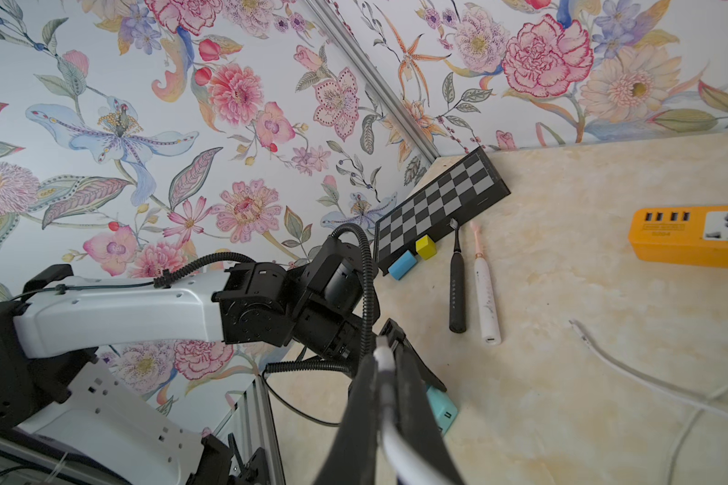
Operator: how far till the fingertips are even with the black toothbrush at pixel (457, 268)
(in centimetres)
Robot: About 35.7 centimetres
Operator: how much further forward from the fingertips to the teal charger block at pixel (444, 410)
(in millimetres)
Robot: About 167 millimetres
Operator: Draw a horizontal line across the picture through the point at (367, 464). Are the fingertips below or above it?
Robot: Above
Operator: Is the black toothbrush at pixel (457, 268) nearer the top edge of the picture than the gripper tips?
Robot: Yes
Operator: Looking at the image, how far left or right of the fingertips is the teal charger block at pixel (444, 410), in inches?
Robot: Right by 2.7 inches
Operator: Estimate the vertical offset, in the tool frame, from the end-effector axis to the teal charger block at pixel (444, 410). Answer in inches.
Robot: Down by 11.5 inches
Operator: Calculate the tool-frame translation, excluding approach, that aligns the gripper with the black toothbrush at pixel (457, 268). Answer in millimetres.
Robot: Right by 115 millimetres, down by 239 millimetres
